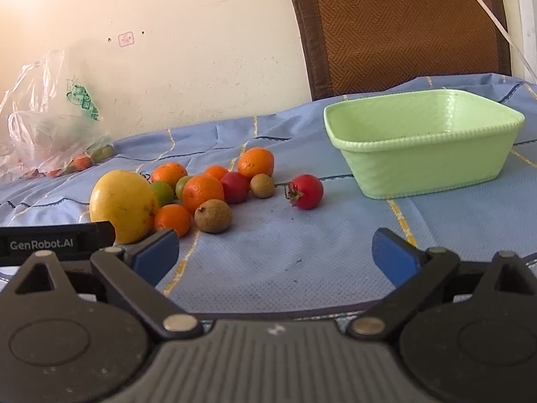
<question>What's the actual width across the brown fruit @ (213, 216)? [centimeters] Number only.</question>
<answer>2.9</answer>
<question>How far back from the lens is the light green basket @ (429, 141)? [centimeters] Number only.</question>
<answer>19.9</answer>
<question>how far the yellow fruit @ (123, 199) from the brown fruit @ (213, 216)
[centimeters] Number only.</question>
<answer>7.4</answer>
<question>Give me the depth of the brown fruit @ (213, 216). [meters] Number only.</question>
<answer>0.235</answer>
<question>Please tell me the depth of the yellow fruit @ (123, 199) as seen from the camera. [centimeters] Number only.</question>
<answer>23.0</answer>
